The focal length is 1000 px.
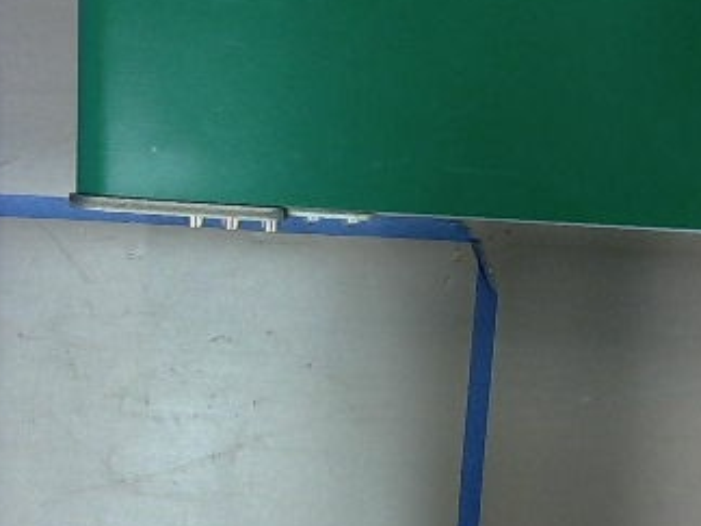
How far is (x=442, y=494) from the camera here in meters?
0.460

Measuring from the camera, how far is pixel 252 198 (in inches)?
14.91

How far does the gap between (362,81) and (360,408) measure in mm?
157

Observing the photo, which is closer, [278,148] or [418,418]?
[278,148]

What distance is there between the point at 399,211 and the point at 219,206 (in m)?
0.067

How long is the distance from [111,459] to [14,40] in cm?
19.1

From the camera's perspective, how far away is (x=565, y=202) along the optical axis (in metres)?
0.375

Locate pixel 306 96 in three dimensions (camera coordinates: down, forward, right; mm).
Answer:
(-61, 375, -16)

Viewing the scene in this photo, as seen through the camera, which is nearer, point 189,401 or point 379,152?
point 379,152

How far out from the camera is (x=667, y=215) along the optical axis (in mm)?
373

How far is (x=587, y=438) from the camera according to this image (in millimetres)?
455

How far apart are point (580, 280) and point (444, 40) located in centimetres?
13.6

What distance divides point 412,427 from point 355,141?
0.484 feet

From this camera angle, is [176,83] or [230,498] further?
[230,498]

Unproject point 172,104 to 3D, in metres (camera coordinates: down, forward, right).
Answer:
(-0.058, 0.377, -0.066)

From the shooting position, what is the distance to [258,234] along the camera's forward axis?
0.450m

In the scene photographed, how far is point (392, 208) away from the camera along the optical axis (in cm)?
37.7

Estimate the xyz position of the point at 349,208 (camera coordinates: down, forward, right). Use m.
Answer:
(-0.020, 0.378, 0.000)

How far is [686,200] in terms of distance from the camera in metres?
0.374

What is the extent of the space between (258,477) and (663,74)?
0.248 metres

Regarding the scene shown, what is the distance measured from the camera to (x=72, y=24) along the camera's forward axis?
1.453 ft
